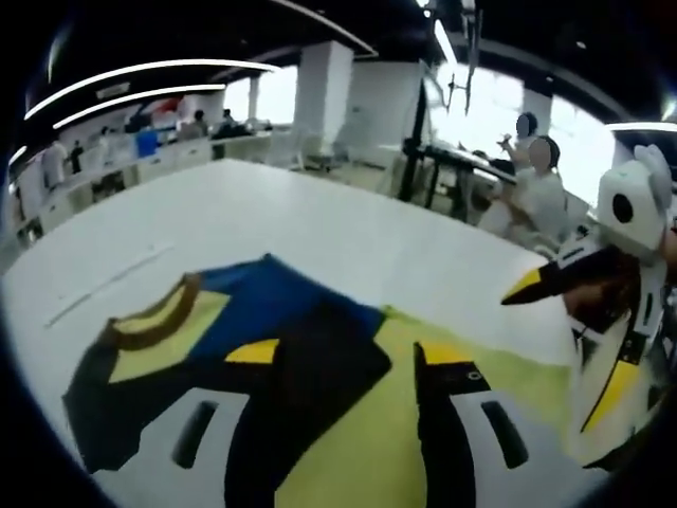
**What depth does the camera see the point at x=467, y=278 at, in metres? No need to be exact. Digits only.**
0.28

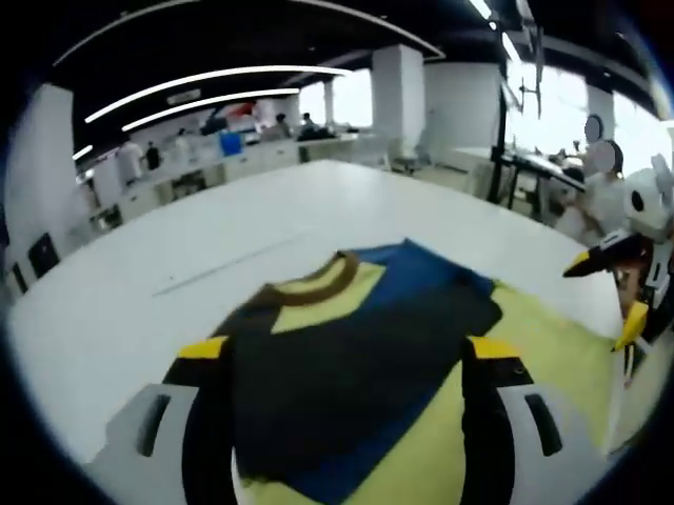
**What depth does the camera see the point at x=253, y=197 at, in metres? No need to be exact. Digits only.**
0.60

